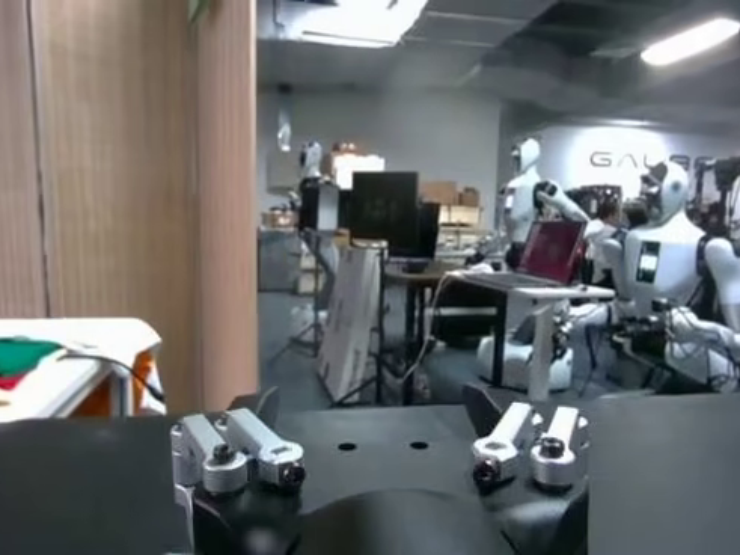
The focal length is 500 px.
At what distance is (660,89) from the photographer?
6298 millimetres

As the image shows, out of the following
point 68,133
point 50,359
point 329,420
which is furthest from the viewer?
point 68,133

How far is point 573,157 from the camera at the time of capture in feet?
21.951

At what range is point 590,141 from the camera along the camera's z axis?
21.712 ft

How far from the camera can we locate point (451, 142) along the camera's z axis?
689.4 cm

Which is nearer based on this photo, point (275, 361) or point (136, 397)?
point (136, 397)

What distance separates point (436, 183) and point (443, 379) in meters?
4.151

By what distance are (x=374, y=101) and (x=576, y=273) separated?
571.4 centimetres

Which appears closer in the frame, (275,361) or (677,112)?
(275,361)

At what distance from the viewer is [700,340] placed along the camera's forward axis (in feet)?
5.259

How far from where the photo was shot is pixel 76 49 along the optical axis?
1.512 m

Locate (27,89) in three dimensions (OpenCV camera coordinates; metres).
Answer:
(-1.044, -0.572, 1.462)

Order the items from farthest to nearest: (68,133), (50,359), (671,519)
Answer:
(68,133)
(50,359)
(671,519)

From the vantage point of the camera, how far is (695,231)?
6.149 ft

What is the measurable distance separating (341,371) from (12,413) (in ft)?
7.112

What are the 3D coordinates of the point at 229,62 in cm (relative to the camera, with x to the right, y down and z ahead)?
(-42.2, -64.5, 147.0)

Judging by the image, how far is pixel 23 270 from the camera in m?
1.558

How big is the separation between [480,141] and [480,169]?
386mm

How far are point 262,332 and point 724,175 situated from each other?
337.8cm

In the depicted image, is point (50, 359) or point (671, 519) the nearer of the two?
point (671, 519)

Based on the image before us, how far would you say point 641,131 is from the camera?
6466 millimetres

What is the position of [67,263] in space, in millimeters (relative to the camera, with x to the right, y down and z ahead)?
(-992, -47, 1578)

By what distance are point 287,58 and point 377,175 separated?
5.367 meters
